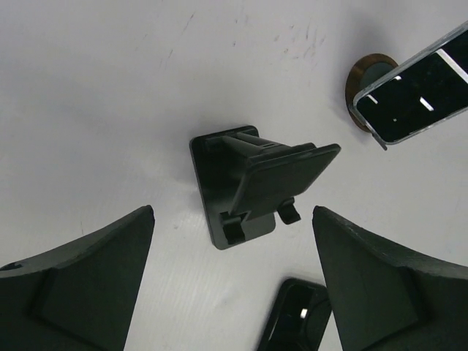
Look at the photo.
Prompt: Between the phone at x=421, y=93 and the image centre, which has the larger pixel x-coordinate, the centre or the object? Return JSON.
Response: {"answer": "the object"}

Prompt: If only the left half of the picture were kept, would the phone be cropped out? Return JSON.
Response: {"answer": "yes"}

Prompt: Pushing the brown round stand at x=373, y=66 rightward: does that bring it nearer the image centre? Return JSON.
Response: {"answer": "no"}

